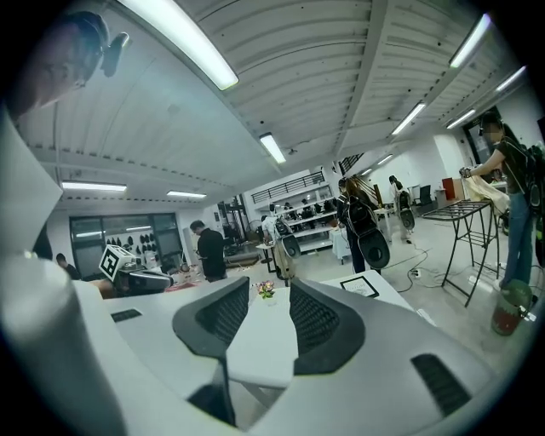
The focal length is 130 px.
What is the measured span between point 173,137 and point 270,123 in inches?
63.51

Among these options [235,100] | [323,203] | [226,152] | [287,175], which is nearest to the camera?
[235,100]

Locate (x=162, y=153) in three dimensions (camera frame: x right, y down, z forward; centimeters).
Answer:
(-192.7, -107.7, 169.8)

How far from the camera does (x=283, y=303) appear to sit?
66.9cm

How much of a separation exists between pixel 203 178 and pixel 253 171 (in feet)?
4.997

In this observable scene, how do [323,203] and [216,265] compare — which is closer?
[216,265]

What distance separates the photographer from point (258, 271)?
11.127ft

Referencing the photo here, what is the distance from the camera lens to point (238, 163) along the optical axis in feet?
10.240

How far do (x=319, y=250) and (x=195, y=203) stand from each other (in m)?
5.026

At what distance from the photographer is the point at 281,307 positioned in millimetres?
633

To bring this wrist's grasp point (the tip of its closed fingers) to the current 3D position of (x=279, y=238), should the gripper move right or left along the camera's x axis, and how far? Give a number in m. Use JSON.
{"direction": "right", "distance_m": 0.132}

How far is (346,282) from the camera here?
0.664 meters

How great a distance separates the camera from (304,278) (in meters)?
2.357

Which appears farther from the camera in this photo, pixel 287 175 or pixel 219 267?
pixel 287 175

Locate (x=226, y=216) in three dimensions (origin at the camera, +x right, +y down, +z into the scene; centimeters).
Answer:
(-185.6, 4.8, 491.4)

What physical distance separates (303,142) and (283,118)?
0.737 m

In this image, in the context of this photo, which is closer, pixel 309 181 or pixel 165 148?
pixel 165 148

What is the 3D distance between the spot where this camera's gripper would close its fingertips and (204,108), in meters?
2.035

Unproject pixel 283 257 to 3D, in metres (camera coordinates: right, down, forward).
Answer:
(0.214, 0.819, 2.423)

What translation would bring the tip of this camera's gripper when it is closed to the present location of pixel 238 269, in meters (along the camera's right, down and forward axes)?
(-1.104, 1.708, 3.826)

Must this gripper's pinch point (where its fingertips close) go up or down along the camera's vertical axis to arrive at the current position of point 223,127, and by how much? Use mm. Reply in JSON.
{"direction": "up", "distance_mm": 1458}

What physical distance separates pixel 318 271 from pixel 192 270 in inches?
150.15

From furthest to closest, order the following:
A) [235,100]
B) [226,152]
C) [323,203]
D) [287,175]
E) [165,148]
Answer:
[287,175] > [323,203] > [226,152] > [165,148] > [235,100]

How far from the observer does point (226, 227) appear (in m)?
4.941

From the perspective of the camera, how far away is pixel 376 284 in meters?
0.521

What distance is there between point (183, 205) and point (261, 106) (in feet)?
14.579

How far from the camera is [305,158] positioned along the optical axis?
398.6 centimetres
